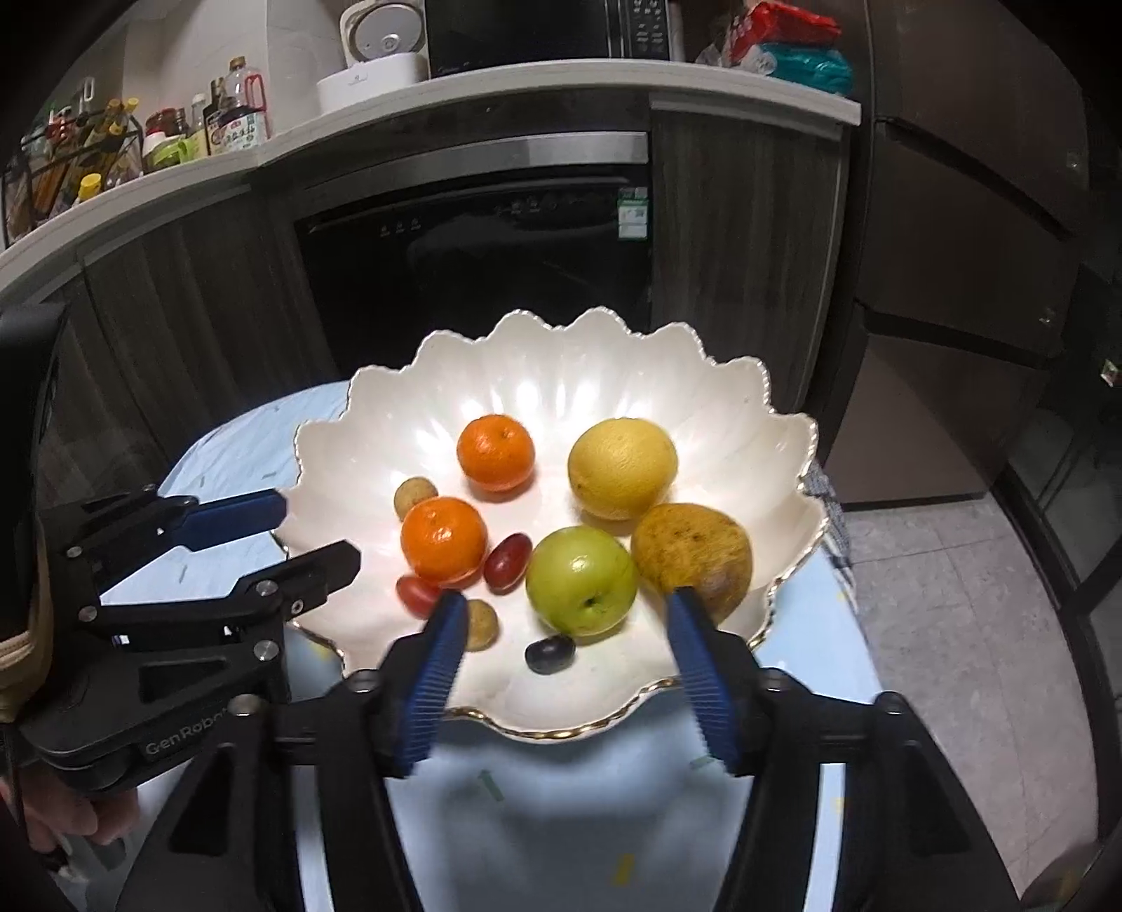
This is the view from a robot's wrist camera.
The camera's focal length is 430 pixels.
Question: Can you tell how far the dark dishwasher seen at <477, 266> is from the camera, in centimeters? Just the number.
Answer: 62.2

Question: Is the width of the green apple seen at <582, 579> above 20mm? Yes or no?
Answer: Yes.

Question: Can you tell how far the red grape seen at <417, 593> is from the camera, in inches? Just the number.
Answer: 7.8

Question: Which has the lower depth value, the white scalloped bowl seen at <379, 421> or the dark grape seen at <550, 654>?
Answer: dark grape

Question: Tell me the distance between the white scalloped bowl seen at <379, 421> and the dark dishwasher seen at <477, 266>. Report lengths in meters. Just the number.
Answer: 0.466

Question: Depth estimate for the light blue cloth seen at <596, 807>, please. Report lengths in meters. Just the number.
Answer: 0.140

